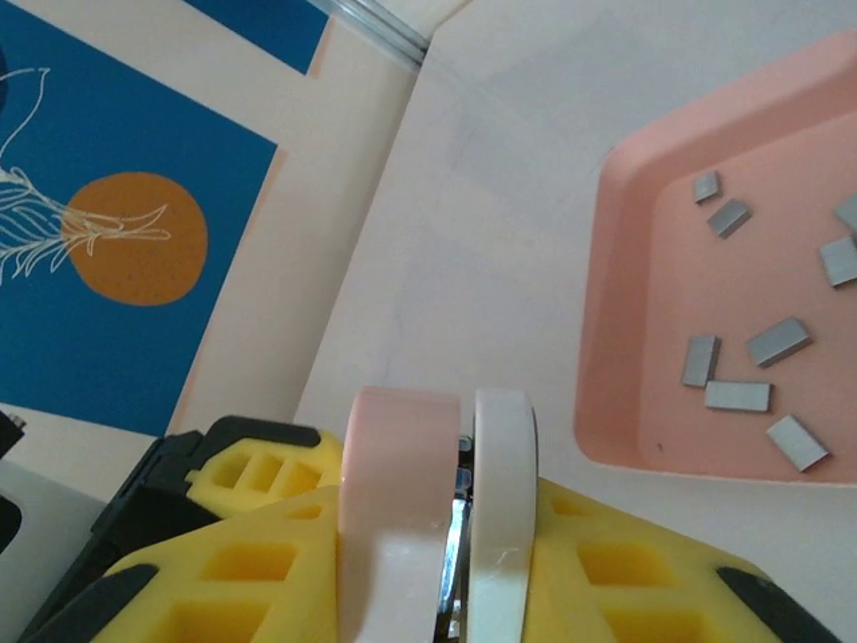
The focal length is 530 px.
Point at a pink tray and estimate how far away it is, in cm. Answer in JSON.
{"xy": [671, 281], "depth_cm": 28.3}
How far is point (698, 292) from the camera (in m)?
0.267
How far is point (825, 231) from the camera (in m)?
0.227
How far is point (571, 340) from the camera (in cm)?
32.9
